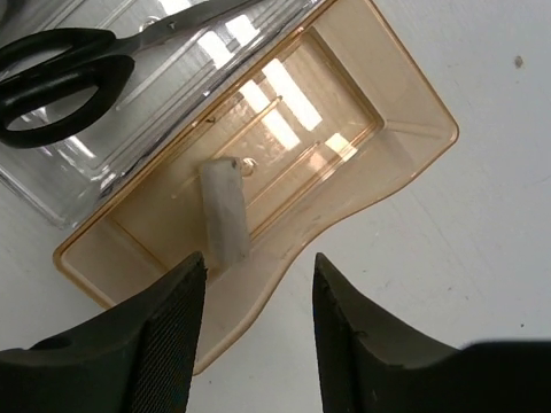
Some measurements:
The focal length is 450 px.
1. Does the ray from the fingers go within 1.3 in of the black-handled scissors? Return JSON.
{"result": false}
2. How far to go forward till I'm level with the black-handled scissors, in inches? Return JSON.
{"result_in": 3.3}
